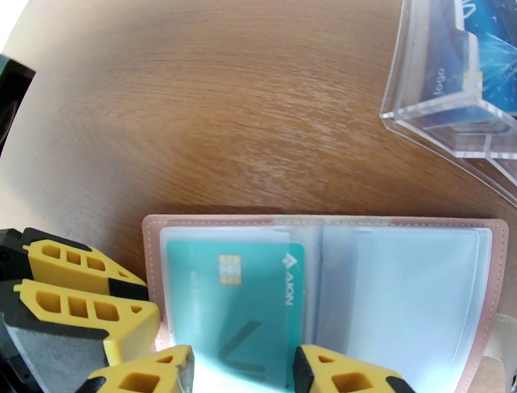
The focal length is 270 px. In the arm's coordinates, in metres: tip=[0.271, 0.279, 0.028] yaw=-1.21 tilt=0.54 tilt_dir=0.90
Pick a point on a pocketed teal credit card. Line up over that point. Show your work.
Pocketed teal credit card: at (239, 310)
Where the gripper would land: (264, 341)
Error right in the picture ≈ -0.009 m
Error up in the picture ≈ 0.012 m
Picture right, in the arm's axes = (cos(yaw), sin(yaw)) = (cos(-1.21), sin(-1.21)) = (0.353, -0.936)
Picture up, in the arm's axes = (-sin(yaw), cos(yaw)) = (0.936, 0.353)
Move = error right × picture right + error up × picture up = -0.009 × (0.353, -0.936) + 0.012 × (0.936, 0.353) = (0.008, 0.013) m
New position = tip + move = (0.271, 0.279) + (0.008, 0.013) = (0.279, 0.292) m
Length of the move = √(0.008² + 0.013²) = 0.015 m
Already lined up (within 0.02 m)? 0.015 < 0.02, so yes
